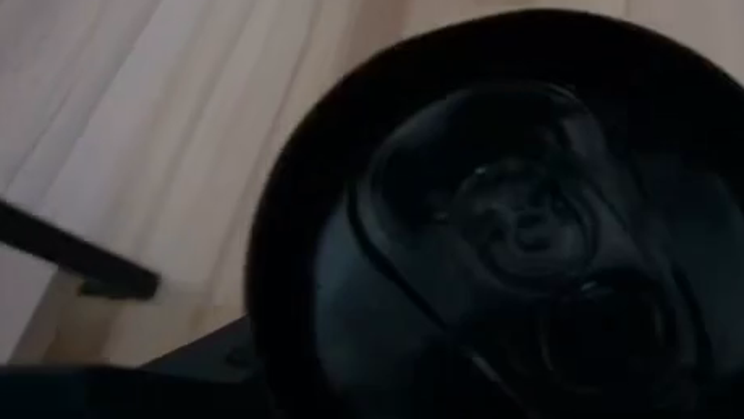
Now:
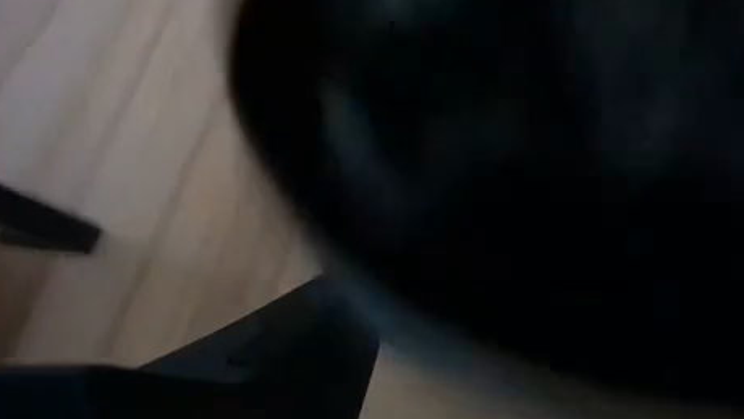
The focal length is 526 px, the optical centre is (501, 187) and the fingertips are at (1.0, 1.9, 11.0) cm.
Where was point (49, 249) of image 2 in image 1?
[119, 298]
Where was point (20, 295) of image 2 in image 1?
[93, 339]
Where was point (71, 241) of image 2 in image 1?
[132, 286]
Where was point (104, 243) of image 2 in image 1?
[164, 289]
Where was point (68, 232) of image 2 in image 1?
[128, 276]
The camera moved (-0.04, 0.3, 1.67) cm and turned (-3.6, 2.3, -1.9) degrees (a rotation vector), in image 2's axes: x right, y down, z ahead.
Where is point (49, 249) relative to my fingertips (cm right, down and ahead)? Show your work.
Match in image 1: (119, 298)
Lens distortion: small
With the camera's turn undone = (119, 298) rotated by (3.6, -2.3, 1.9) degrees = (87, 253)
Parallax in x = 87 - 49 = 38 px
Pixels from centre = 87 - 501 = -414 px
Depth = (focal length * move right - pixels from centre * move ahead) / parallax = (526 * (-0.04) - (-414) * 1.67) / 38 = (-21.04 - (-691.38)) / 38 = 670.34 / 38 = 17.6 cm
Right of the camera: about -15.4 cm
Down from the camera: about 2.1 cm
From the fingertips = (right, down, depth) - fingertips = (-15.4, 2.1, 17.6) - (1.0, 1.9, 11.0) = (-16.4, 0.2, 6.6) cm
Would the fingertips close on that exact spot? no
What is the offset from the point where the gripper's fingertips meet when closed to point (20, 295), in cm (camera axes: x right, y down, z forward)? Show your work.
Match in image 1: (93, 339)
Lens distortion: small
With the camera's turn undone = (93, 339) rotated by (3.6, -2.3, 1.9) degrees = (60, 294)
Parallax in x = 60 - 20 = 40 px
Pixels from centre = 60 - 501 = -441 px
Depth = (focal length * move right - pixels from centre * move ahead) / parallax = (526 * (-0.04) - (-441) * 1.67) / 40 = (-21.04 - (-736.47)) / 40 = 715.43 / 40 = 17.9 cm
Right of the camera: about -16.6 cm
Down from the camera: about 3.7 cm
From the fingertips = (right, down, depth) - fingertips = (-16.6, 3.7, 17.9) - (1.0, 1.9, 11.0) = (-17.6, 1.8, 6.9) cm
Would the fingertips close on that exact spot? no
